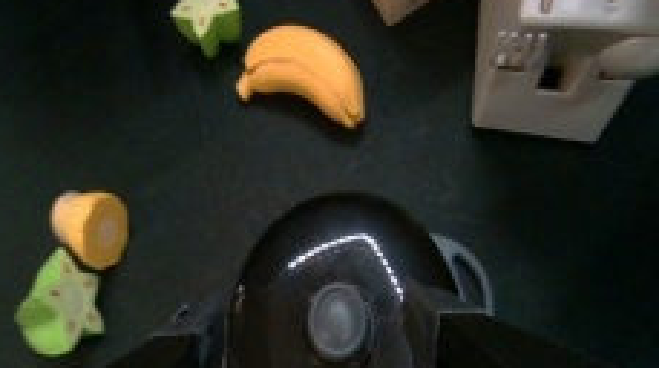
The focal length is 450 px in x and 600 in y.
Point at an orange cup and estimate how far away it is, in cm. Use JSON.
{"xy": [90, 228], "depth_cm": 28.6}
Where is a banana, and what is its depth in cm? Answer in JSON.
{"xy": [306, 76], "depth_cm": 29.3}
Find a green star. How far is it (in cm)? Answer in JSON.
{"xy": [205, 10], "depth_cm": 31.7}
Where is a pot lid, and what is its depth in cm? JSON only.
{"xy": [341, 337], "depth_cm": 18.8}
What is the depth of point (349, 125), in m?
0.292
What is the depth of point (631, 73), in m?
0.199
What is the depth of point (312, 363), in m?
0.198
